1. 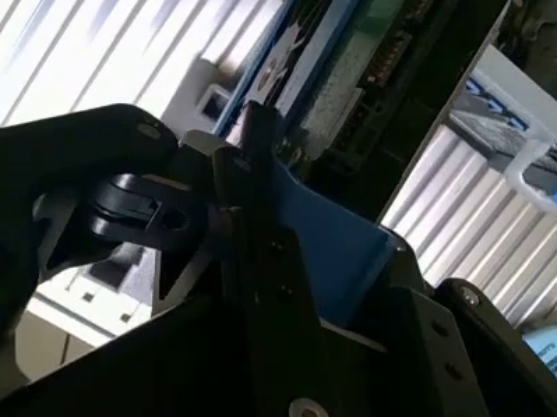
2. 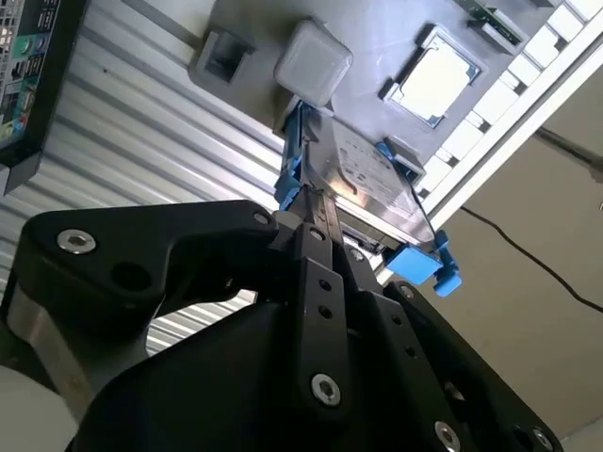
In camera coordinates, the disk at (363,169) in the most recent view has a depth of 25.2 centimetres.
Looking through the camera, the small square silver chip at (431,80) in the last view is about 29.1 centimetres away.
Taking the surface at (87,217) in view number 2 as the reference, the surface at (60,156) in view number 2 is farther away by 26.6 centimetres.
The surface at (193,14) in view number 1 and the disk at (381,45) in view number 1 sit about 33.7 centimetres from each other.
